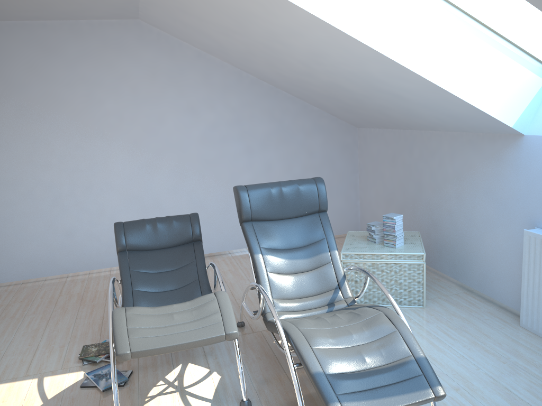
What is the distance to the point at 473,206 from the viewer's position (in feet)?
14.1

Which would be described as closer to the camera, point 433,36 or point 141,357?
point 141,357

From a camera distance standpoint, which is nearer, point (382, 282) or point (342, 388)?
point (342, 388)

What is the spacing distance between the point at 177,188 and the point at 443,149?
314cm

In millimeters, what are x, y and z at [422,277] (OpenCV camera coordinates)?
(1332, 660, 4136)

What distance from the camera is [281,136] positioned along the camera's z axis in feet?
20.0

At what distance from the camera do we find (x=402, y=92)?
3877 mm

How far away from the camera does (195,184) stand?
5899 millimetres

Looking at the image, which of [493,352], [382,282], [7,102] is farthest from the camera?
[7,102]

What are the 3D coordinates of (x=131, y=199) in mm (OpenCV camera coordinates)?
(-1699, -42, 5718)

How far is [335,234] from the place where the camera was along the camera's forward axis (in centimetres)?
656

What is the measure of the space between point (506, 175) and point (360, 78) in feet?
4.75

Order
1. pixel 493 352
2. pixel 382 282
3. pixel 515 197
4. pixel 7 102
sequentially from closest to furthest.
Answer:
pixel 493 352 → pixel 515 197 → pixel 382 282 → pixel 7 102

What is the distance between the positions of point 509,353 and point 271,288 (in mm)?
1767

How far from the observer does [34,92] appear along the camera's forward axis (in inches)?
206

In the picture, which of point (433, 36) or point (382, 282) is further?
point (382, 282)

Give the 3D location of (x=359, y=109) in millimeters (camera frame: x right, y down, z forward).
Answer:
(975, -1039, 5191)

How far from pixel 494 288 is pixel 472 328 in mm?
596

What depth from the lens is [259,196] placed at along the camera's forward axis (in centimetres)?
366

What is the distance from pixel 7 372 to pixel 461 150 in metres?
4.24

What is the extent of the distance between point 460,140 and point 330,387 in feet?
9.49

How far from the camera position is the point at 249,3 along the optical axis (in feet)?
10.9

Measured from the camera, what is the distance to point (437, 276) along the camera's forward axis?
491 cm
